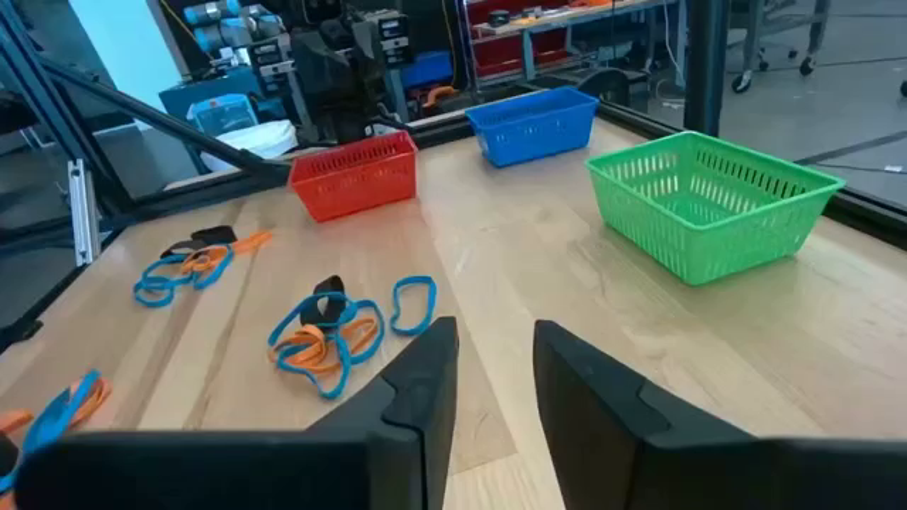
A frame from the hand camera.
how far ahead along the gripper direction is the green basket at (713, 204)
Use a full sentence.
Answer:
The forward distance from the fingertips along the gripper's pointing direction to the green basket at (713, 204) is 0.298 m.
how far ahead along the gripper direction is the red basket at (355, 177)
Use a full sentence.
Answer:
The forward distance from the fingertips along the gripper's pointing direction to the red basket at (355, 177) is 0.429 m.
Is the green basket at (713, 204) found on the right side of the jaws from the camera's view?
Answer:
yep
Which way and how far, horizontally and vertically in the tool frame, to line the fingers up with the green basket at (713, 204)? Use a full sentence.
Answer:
The sideways and vertical offset from the gripper's axis to the green basket at (713, 204) is 0.215 m right and 0.043 m down.
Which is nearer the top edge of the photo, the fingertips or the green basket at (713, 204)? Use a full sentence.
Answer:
The green basket at (713, 204) is closer to the top edge than the fingertips.
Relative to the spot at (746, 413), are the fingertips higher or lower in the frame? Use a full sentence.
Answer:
In the frame, the fingertips appear higher than the spot at (746, 413).
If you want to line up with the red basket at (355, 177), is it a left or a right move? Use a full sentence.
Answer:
For alignment with the red basket at (355, 177), the direction of travel is left.
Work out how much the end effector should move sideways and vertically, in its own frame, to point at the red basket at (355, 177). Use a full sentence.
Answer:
Aligning the claw with the red basket at (355, 177) in gripper coordinates takes 0.128 m left and 0.045 m down.
